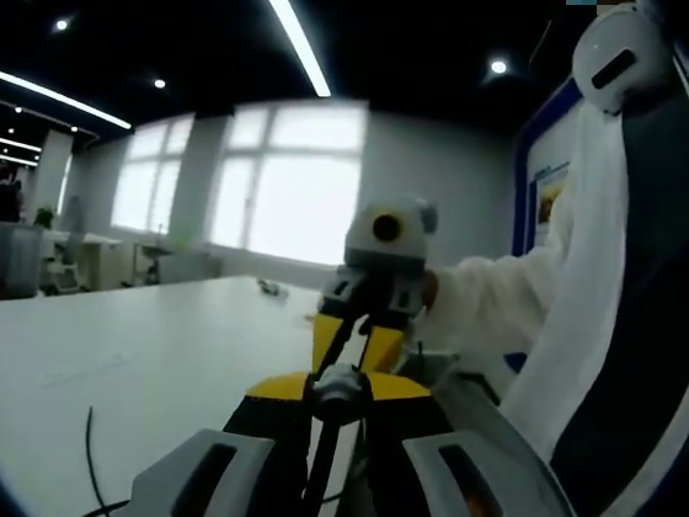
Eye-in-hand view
Depth estimate for pixel (230,120), please. In cm, please. Roughly is fine. Spell it out. two hundred sixty-three centimetres
Estimate the distance that separates the gland located at (337,389) and pixel (372,266). In cm, please. Roughly is fine. Spell it out. fifteen centimetres
How far off is pixel (230,120) from pixel (508,186)? In cm, please. Roughly is fine. Spell it out. three hundred twenty-two centimetres
Pixel (421,249) or pixel (427,164), which one's closer? pixel (421,249)
Is pixel (372,266) less than 10 centimetres out from the lens? Answer yes or no. no
Which one is more distant from the lens: pixel (294,158) or the gland located at (337,389)? pixel (294,158)
